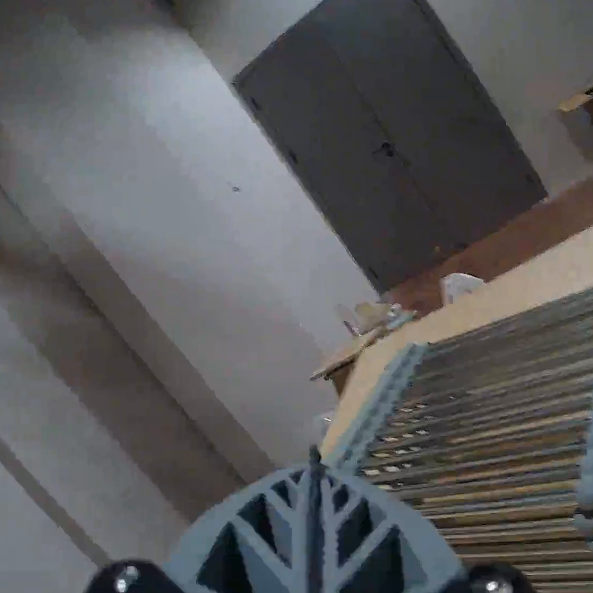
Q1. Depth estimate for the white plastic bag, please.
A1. 1.875 m

